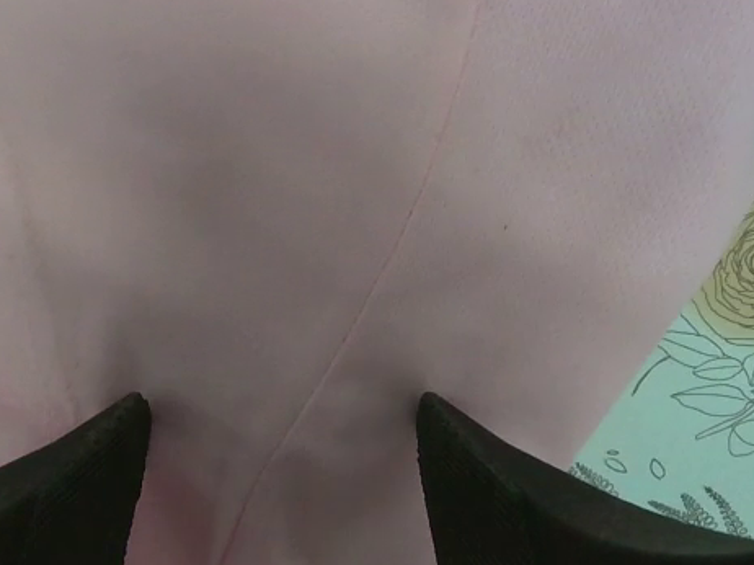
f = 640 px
Looking at this photo, what's the depth of the pink cloth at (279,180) in inches? About 5.5 inches.
aligned with the pink cloth within 0.7 inches? Reply YES or NO. NO.
